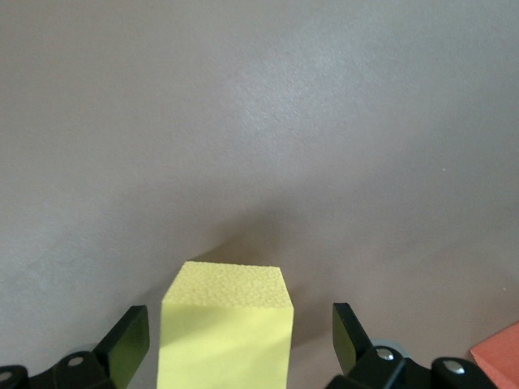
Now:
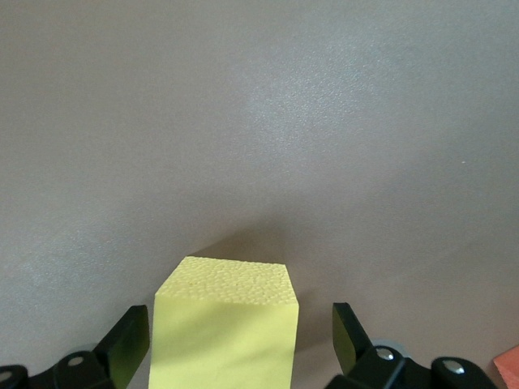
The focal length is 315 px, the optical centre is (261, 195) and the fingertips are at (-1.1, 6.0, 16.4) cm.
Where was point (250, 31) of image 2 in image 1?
[239, 33]
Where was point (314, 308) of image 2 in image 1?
[305, 303]
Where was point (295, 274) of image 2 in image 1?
[287, 271]
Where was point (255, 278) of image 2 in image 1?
[252, 282]
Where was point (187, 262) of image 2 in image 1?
[188, 268]
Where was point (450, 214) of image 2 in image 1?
[435, 212]
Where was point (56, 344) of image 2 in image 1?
[55, 343]
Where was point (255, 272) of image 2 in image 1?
[251, 276]
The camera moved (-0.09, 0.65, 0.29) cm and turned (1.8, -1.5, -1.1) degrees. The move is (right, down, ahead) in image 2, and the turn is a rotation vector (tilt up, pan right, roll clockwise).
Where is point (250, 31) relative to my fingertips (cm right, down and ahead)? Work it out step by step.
In image 1: (239, 33)
Lens distortion: small
Without the rotation = (239, 33) rotated by (-1.8, 1.5, 1.1) degrees = (251, 45)
Parallax in y = 45 - 31 = 14 px
Pixels from centre = 45 - 195 = -150 px
Depth = (focal length × move down - pixels from centre × move ahead) / parallax = (315 × 0.65 - (-150) × 0.29) / 14 = (204.75 - (-43.5)) / 14 = 248.25 / 14 = 17.7 cm
Right of the camera = (x - centre x) × depth / focal length = (250 - 261) × 17.7 / 315 = -0.6 cm
Down from the camera = (y - centre y) × depth / focal length = (31 - 195) × 17.7 / 315 = -9.2 cm
Offset = (right, down, depth) - fingertips = (-0.6, -9.2, 17.7) - (-1.1, 6.0, 16.4) = (0.5, -15.2, 1.3) cm
Between the fingers? no
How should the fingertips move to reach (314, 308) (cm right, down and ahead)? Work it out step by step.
In image 1: (305, 303)
Lens distortion: small
Without the rotation = (305, 303) rotated by (-1.8, 1.5, 1.1) degrees = (312, 316)
Parallax in y = 316 - 308 = 8 px, too small to triangulate
Depth by eye ≈ 19.0 cm
Right of the camera = (x - centre x) × depth / focal length = (314 - 261) × 19.0 / 315 = 3.2 cm
Down from the camera = (y - centre y) × depth / focal length = (308 - 195) × 19.0 / 315 = 6.8 cm
Offset = (right, down, depth) - fingertips = (3.2, 6.8, 19.0) - (-1.1, 6.0, 16.4) = (4.3, 0.8, 2.6) cm
Between the fingers? no
